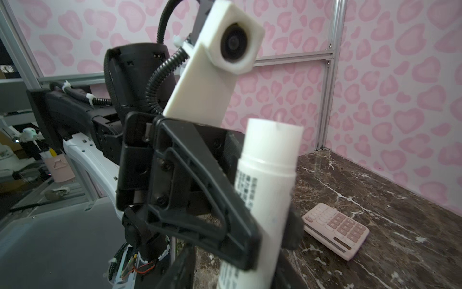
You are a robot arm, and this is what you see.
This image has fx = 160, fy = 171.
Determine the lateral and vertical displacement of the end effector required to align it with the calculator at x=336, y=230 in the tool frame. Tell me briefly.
You'd move 25.5 cm right and 25.2 cm down.
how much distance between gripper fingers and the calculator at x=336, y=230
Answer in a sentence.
The gap from the gripper tips to the calculator at x=336, y=230 is around 40.7 cm.
